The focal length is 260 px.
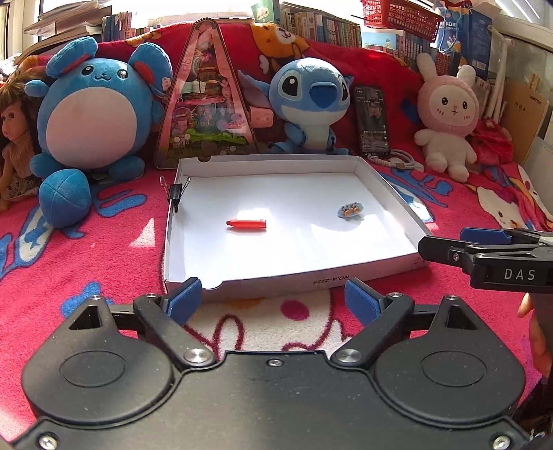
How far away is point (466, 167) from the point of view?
50.5 cm

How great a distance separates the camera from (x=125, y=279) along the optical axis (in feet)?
0.720

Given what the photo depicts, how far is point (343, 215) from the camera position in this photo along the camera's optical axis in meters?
0.334

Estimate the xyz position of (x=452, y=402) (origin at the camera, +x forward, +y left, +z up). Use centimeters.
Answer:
(3.5, -3.9, -4.0)

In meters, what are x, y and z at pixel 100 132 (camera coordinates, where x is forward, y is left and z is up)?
(0.288, 0.246, 0.121)

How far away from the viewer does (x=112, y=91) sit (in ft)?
0.910

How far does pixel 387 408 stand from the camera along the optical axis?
0.130ft

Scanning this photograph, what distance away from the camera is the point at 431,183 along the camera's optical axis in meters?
0.451

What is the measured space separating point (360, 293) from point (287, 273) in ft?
0.318

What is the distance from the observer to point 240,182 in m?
0.373

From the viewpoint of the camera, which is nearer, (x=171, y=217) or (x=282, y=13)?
(x=171, y=217)

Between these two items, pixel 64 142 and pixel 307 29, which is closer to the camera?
pixel 64 142

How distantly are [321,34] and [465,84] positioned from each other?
1.182 ft

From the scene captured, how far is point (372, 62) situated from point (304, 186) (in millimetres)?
347

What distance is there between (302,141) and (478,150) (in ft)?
1.662

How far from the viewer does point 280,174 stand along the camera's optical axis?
402 mm

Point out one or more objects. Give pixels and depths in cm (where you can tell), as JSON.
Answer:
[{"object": "round blue mouse", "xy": [93, 114], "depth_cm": 27.0}, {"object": "phone", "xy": [372, 121], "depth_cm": 50.5}, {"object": "black binder clip", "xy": [175, 192], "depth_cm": 28.2}, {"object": "blue alien", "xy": [309, 100], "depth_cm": 37.5}, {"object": "cable", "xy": [402, 164]}, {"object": "shallow white cardboard box lid", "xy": [380, 180], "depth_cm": 37.2}]

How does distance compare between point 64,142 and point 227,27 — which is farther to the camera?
point 227,27
